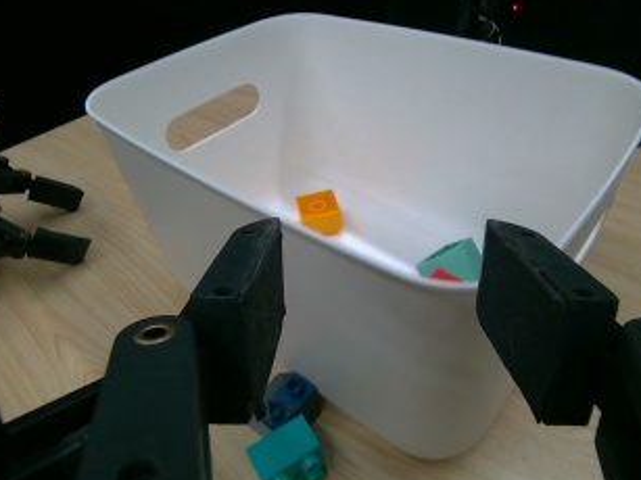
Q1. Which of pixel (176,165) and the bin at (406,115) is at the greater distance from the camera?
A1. The more distant is the bin at (406,115).

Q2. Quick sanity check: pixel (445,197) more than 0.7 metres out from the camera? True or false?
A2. False.

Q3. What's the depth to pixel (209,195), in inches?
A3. Around 7.3 inches.

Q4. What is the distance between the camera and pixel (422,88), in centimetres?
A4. The camera is 30.2 centimetres from pixel (422,88).

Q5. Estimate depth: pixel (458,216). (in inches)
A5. Roughly 13.3 inches.

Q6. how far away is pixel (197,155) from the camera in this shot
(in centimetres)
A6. The camera is 33.1 centimetres from pixel (197,155).

